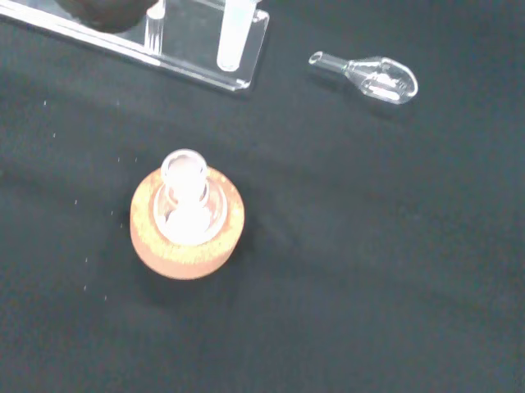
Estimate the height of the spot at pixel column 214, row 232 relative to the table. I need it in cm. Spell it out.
Three centimetres.

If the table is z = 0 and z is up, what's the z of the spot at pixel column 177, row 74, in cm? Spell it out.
Zero centimetres.

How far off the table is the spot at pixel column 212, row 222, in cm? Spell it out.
Four centimetres.

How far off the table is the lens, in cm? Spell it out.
Thirty-five centimetres.

